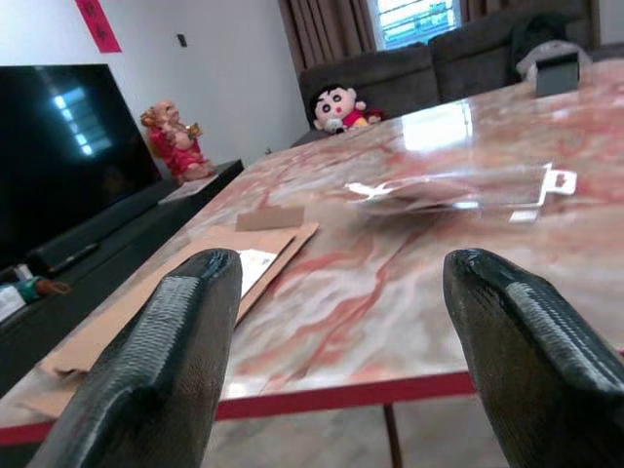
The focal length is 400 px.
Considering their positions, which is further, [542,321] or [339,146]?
[339,146]

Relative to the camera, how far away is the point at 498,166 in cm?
47.4

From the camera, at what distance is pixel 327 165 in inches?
29.35

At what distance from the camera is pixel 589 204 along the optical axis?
0.34m

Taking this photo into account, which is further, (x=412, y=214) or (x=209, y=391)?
(x=412, y=214)

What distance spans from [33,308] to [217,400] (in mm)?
1127

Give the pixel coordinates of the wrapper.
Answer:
[458,186]

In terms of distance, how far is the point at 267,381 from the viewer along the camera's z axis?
259 millimetres

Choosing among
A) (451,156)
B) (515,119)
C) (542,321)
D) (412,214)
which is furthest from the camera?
(515,119)

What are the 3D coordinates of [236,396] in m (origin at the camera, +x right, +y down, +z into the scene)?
(-0.051, 0.106, 0.257)

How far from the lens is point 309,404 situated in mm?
250

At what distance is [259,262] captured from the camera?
1.319 ft

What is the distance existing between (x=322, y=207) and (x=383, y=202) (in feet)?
0.59

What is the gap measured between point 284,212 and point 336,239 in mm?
103

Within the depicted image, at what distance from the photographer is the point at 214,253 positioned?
3.68 inches

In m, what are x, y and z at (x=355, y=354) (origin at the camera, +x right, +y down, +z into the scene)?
(0.026, 0.078, 0.257)

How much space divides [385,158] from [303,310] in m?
0.41

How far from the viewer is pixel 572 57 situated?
0.72 metres
